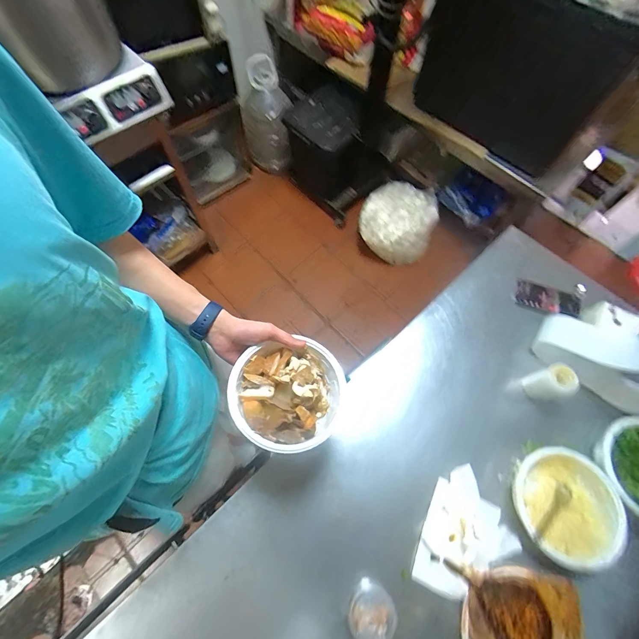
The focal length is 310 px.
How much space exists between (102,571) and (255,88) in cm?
224.8

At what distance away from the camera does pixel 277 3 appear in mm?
1783

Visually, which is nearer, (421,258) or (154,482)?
(154,482)

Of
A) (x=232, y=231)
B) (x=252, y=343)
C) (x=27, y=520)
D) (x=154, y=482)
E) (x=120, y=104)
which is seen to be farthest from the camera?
(x=232, y=231)

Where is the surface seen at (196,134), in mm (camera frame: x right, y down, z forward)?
(-672, -1005, 1708)

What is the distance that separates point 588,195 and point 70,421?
108.76 inches

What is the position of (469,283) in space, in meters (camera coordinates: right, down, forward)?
(0.369, -0.089, 0.769)

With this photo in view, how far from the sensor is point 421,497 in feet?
1.873

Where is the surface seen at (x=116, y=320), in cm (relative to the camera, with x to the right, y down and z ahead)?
(-18.7, 0.1, 28.9)

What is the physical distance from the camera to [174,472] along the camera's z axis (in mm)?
403

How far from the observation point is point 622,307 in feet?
2.263

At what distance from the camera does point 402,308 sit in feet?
5.192

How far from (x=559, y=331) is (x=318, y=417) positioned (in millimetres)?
544

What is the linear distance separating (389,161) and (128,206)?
183.9 cm

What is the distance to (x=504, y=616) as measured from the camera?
47.1 centimetres

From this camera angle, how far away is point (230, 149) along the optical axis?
1907 millimetres

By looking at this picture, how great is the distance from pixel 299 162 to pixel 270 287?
77.6 cm

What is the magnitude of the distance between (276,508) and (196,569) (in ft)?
0.500

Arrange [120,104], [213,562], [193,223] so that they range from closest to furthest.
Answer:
[213,562], [120,104], [193,223]

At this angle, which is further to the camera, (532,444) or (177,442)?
(532,444)

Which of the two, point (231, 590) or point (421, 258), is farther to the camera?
point (421, 258)

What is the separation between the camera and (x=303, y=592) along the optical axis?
531mm

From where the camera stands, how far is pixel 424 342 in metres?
0.691
